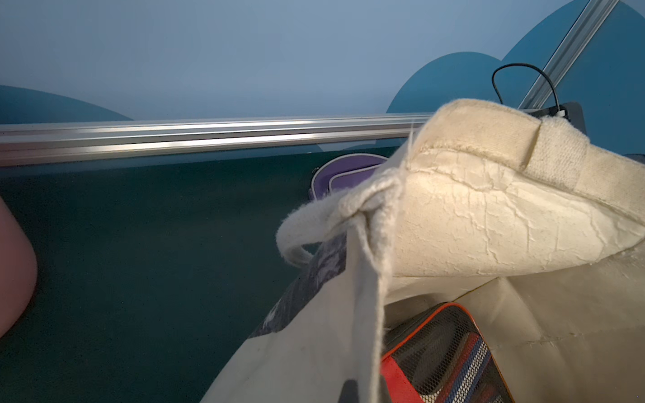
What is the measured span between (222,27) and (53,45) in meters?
0.166

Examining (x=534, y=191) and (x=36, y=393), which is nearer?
(x=534, y=191)

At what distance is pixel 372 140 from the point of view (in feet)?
1.917

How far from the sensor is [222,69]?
0.432 meters

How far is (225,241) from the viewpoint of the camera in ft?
1.322

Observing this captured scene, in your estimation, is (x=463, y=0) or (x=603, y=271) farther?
(x=463, y=0)

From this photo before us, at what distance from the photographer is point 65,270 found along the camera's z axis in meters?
0.351

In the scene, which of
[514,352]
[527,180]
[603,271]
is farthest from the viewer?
[514,352]

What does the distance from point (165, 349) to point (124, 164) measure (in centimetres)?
24.6

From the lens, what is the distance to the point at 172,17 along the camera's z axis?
37.1 cm

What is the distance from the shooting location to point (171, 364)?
0.313m

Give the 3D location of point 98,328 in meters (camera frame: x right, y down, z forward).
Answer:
(-0.212, 0.114, 0.323)

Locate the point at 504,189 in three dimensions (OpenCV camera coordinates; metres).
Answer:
(0.099, -0.006, 0.152)

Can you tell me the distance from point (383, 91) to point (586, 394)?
0.474 meters

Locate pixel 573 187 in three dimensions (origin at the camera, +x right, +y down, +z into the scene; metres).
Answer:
(0.134, -0.007, 0.145)

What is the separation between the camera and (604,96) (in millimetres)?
551

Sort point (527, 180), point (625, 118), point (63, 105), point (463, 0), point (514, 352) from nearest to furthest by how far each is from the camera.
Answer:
point (527, 180) → point (514, 352) → point (63, 105) → point (463, 0) → point (625, 118)

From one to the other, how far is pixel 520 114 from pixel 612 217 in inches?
3.40

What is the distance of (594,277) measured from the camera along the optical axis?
0.190 m

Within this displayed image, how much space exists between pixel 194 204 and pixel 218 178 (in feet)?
0.173

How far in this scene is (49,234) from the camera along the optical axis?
37.1 centimetres

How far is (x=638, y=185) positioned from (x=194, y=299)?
15.28 inches

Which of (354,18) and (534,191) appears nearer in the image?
(534,191)
